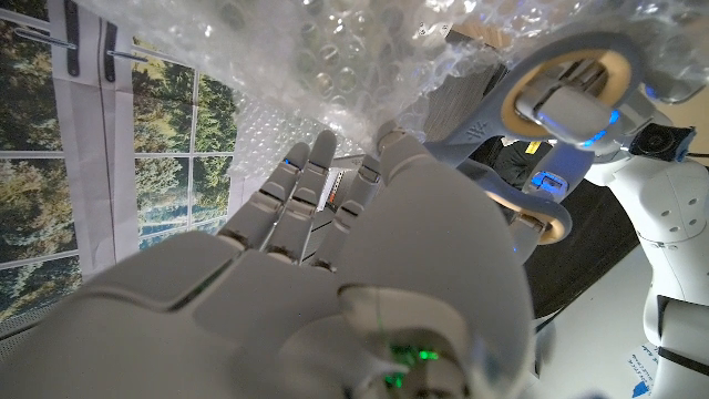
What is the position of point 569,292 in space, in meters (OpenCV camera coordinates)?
(1.429, 0.528, 1.670)

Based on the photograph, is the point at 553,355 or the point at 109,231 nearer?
the point at 109,231

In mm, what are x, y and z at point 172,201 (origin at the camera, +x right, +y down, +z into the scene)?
(-487, -16, 641)

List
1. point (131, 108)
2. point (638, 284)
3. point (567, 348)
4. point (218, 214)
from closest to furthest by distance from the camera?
point (131, 108)
point (218, 214)
point (638, 284)
point (567, 348)

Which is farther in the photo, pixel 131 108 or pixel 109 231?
pixel 109 231

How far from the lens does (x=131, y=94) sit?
1.618ft

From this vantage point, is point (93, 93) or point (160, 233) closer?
point (93, 93)

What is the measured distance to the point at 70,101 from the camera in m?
0.434

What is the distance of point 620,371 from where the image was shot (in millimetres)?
1114

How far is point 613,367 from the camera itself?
1.158 meters

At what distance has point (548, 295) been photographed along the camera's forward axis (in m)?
1.736

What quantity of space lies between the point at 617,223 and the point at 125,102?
221.6 centimetres

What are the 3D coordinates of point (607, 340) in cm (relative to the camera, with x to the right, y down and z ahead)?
(127.5, 63.1, 126.5)

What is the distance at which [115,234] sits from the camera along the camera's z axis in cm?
56.7

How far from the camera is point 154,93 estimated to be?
20.53 inches

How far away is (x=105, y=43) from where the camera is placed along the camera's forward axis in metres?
0.434

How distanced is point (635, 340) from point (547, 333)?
0.629 metres

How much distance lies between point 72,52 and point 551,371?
228.5cm

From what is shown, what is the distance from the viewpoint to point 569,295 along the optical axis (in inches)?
66.02

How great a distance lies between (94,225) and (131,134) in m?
0.199

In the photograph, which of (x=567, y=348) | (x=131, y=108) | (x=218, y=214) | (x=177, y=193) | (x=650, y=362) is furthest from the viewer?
(x=567, y=348)

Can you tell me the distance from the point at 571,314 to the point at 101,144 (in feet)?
7.621

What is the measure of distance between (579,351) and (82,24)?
2.207 meters
